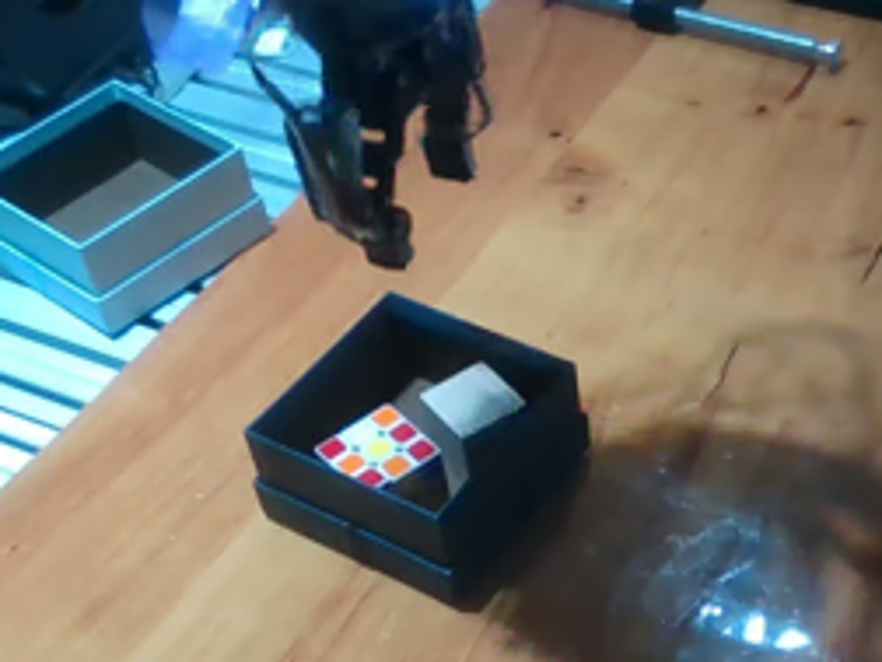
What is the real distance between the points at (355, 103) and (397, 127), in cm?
2.8
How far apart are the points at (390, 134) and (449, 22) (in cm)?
8.9
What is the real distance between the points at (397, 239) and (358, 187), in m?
0.05
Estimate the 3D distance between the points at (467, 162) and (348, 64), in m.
0.13
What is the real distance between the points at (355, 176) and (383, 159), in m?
0.02
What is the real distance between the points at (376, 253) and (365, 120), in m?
0.07
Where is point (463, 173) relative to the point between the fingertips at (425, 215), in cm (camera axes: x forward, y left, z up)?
1.8, -1.8, 2.6
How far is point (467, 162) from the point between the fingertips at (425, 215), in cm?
3.8
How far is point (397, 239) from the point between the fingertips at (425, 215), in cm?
4.7
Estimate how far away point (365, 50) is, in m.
0.73
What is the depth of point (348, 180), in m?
0.74
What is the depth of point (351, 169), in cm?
73.8
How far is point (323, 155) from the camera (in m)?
0.73
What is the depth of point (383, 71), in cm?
74.6
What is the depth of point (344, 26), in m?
0.71
